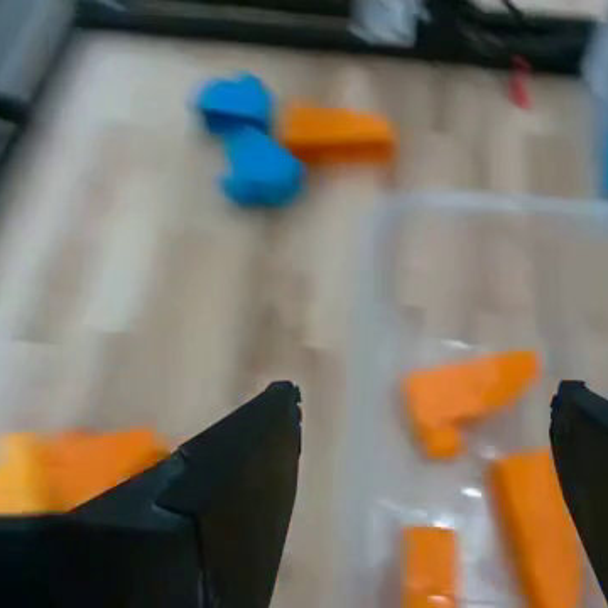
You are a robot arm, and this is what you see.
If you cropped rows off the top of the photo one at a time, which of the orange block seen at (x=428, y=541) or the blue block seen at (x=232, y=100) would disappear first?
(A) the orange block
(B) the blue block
B
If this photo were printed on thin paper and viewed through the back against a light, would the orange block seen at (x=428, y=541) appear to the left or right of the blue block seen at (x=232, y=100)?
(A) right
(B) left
B
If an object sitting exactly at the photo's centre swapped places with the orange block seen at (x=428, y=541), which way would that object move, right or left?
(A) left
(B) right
B
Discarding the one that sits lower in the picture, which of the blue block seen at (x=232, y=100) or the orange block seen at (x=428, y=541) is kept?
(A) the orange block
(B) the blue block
B
